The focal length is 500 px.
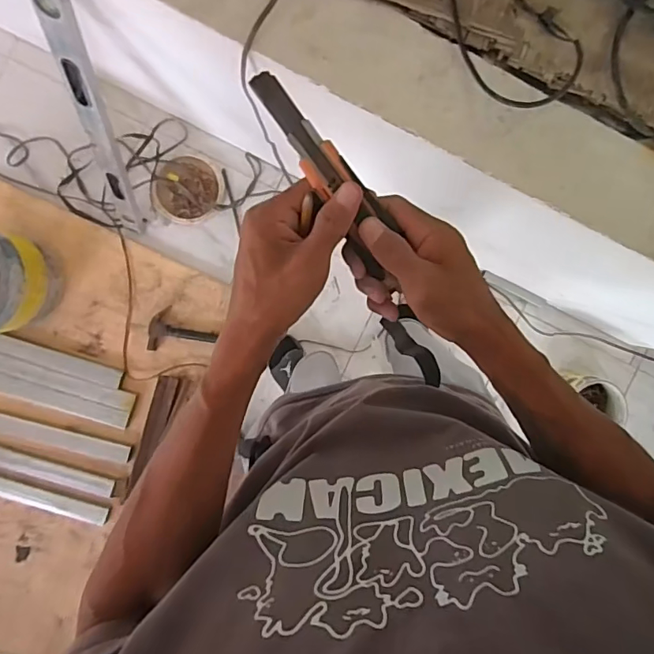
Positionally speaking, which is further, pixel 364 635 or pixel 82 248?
pixel 82 248

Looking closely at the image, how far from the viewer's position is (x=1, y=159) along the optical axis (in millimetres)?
1401

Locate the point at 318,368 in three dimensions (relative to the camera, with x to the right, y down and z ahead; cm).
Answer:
(-1.1, 8.3, 103.9)

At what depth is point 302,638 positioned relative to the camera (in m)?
0.267

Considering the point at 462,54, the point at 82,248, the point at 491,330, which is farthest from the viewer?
the point at 82,248

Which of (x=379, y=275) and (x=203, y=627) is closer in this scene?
(x=203, y=627)

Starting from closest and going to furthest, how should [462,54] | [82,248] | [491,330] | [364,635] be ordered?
[364,635]
[491,330]
[462,54]
[82,248]

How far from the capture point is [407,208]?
0.358 metres

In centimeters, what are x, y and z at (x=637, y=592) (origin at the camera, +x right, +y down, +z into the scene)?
(15.1, 12.9, 23.1)

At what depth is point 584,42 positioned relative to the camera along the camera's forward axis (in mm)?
638

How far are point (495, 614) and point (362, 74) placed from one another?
2.136ft

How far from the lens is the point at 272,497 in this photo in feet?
1.275

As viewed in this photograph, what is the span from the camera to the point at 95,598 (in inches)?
14.52

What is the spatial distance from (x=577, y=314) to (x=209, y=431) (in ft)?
3.936

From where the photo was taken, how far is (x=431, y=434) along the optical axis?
0.429 meters

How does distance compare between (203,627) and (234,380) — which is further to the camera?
(234,380)

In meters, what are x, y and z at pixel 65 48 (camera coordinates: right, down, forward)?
(-0.411, -0.447, 0.827)

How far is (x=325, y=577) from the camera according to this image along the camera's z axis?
0.309m

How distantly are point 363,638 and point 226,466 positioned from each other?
0.183 metres

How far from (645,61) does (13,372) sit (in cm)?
157.3

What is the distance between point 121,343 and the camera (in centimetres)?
143.2

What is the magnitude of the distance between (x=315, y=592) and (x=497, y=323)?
215 mm

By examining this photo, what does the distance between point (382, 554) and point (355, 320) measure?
3.685ft
